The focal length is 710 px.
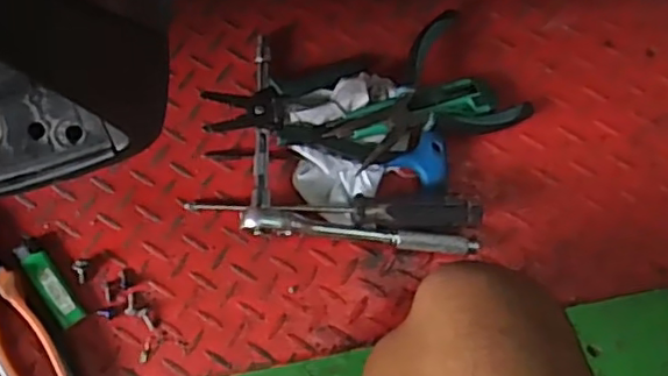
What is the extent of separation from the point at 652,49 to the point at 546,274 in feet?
0.781

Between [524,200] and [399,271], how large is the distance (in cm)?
12.5

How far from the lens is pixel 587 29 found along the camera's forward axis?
0.700 metres

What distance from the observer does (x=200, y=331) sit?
567mm

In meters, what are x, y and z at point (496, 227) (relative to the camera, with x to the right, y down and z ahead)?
(0.133, 0.034, 0.627)

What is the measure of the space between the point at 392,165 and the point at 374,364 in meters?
0.187

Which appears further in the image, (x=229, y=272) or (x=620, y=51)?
(x=620, y=51)

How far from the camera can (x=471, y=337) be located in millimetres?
474

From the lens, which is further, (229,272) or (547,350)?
(229,272)

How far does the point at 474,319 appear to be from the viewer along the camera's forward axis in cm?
48.2

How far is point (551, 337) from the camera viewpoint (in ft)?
1.615

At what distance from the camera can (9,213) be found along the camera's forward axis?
0.561m

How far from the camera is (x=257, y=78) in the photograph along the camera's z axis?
24.58 inches

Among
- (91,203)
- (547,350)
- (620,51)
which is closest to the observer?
(547,350)

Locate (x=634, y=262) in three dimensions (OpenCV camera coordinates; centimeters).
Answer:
(24.7, 6.3, 64.5)

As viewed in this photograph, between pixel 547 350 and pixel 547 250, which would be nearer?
pixel 547 350

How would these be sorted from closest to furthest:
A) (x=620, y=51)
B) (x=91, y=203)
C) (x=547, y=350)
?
1. (x=547, y=350)
2. (x=91, y=203)
3. (x=620, y=51)

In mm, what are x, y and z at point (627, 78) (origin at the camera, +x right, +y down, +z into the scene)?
(257, -97, 687)

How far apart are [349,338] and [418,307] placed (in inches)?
3.73

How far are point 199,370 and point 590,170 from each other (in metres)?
0.375

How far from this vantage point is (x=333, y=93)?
24.77 inches

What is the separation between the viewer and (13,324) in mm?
539

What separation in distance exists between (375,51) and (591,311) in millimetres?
364
